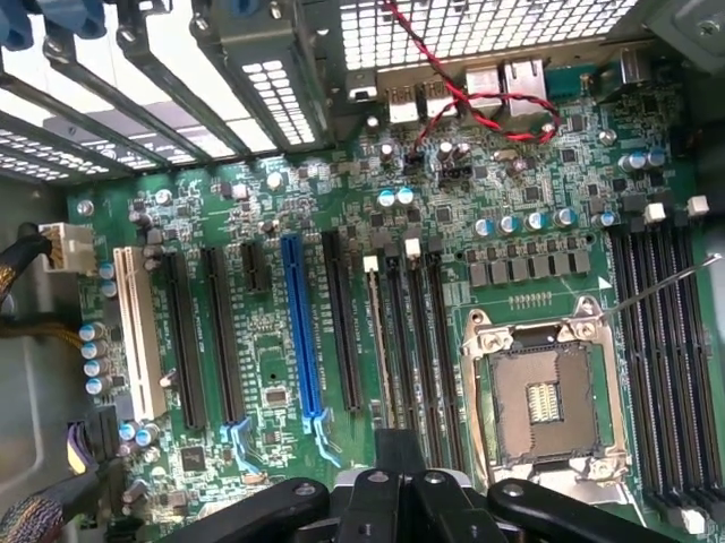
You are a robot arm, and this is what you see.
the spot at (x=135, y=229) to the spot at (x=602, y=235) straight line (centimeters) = 24.0
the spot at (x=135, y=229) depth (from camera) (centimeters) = 23.1
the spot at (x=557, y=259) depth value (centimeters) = 22.0
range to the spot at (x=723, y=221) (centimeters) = 21.2
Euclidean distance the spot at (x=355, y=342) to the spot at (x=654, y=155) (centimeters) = 17.4
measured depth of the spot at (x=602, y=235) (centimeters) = 22.5
